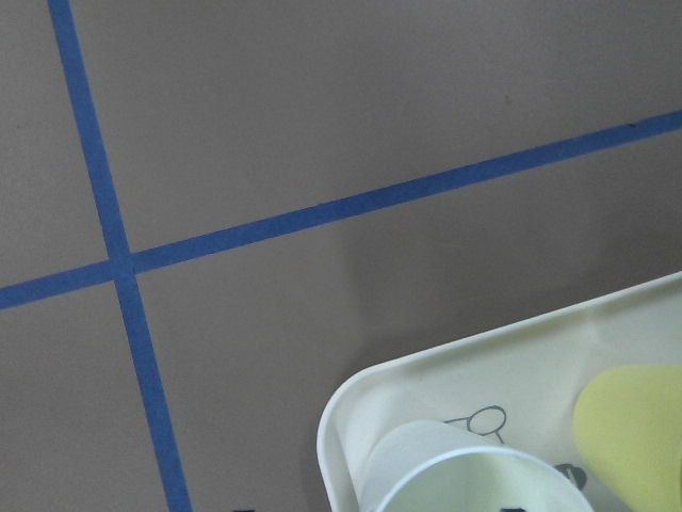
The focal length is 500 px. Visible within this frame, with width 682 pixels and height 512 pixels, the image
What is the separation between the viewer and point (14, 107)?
0.771 ft

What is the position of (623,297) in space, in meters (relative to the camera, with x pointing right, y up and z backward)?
(0.137, -0.019, -0.241)

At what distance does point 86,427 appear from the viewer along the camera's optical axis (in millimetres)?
223

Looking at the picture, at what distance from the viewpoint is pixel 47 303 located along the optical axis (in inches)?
8.94

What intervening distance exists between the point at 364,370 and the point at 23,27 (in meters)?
0.233

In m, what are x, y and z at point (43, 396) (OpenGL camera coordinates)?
(-0.135, -0.062, -0.223)

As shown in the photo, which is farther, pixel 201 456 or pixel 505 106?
pixel 505 106

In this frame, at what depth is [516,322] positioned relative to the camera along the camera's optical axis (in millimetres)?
233

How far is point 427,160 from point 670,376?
0.139 m

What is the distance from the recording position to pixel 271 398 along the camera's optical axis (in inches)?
9.03

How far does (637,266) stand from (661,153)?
0.201ft

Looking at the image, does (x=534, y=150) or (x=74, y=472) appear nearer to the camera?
(x=74, y=472)

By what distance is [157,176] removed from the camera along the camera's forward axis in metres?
0.237

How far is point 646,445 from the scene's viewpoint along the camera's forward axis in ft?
0.589

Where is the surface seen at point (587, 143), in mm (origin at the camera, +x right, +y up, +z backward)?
(126, 59, -253)

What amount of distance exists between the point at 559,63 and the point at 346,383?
0.642 ft

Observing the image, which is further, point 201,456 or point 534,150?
point 534,150

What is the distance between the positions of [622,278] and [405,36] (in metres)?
0.164

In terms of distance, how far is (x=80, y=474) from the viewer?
220 millimetres

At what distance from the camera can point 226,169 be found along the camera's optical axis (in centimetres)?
23.9

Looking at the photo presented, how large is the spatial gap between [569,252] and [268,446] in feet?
0.568
